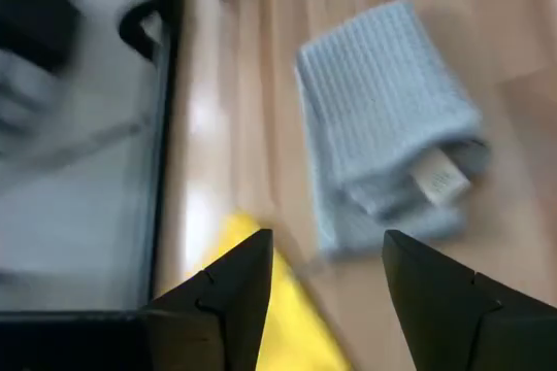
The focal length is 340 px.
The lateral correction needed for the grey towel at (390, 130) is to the right.
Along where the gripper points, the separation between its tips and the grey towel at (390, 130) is 13.3 cm.
